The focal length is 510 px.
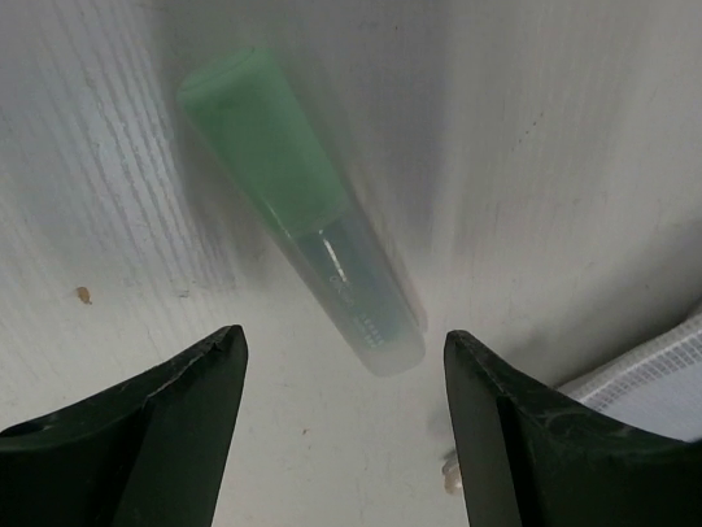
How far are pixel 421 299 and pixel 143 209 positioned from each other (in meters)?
0.094

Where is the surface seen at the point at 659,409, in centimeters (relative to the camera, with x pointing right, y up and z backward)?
(12.9, -6.1, -20.6)

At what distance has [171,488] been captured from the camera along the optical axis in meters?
0.093

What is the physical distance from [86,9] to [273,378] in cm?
13.1

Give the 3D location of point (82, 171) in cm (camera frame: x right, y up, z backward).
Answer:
(-7.1, 2.4, -13.6)

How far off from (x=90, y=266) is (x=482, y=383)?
12.0 centimetres

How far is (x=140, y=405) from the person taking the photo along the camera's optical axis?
0.087m

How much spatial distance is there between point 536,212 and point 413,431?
11.8cm

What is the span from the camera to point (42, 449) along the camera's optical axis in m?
0.058

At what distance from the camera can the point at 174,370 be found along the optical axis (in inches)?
4.15

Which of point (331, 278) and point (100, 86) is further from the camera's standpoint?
point (331, 278)

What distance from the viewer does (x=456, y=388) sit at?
12.7 centimetres

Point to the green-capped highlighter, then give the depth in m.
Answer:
(296,199), 0.132 m

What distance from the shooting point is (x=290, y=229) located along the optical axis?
0.138 m

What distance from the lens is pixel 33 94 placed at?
0.403 ft

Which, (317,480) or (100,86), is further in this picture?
(317,480)

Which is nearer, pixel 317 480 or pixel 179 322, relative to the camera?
pixel 179 322

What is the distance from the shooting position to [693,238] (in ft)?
0.583
